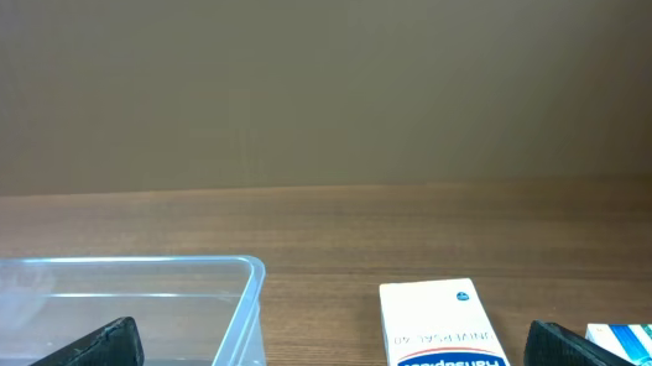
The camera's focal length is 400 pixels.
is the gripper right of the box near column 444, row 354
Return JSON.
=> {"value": false}
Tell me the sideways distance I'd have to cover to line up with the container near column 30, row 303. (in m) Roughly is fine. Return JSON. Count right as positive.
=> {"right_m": -0.25}
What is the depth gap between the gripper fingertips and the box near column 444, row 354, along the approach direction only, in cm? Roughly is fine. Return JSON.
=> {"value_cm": 14}
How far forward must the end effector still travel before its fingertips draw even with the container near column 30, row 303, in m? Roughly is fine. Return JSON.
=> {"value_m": 0.18}
